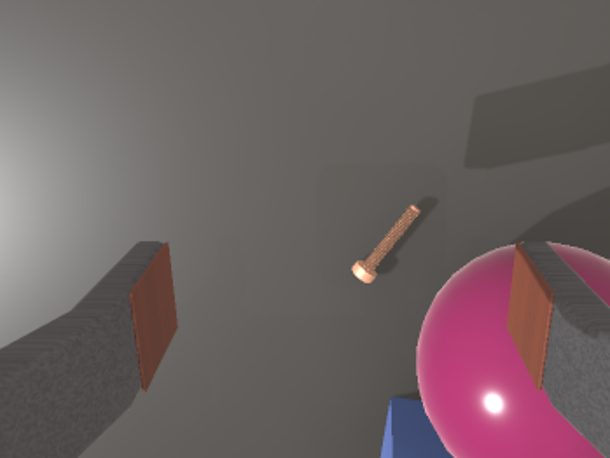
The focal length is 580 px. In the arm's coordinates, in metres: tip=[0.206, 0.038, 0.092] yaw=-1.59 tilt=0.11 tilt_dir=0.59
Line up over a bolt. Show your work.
Bolt: at (385, 247)
Going straight down, the gripper lands at: (355, 208)
Error right in the picture ~ 0.010 m
Error up in the picture ~ -0.011 m
Picture right, in the arm's axes = (cos(yaw), sin(yaw)) = (cos(-1.59), sin(-1.59)) = (-0.019, -1.000)
Picture up, in the arm's axes = (-sin(yaw), cos(yaw)) = (1.000, -0.019)
Move = error right * picture right + error up * picture up = 0.010 * (-0.019, -1.000) + (-0.011) * (1.000, -0.019) = (-0.011, -0.010) m
Target = tip + move = (0.206, 0.038) + (-0.011, -0.010) = (0.195, 0.028) m
Distance to move = sqrt((-0.011)**2 + (-0.010)**2) = 0.015 m
Lined up before moving (within 0.02 m)? 0.015 < 0.02, so yes
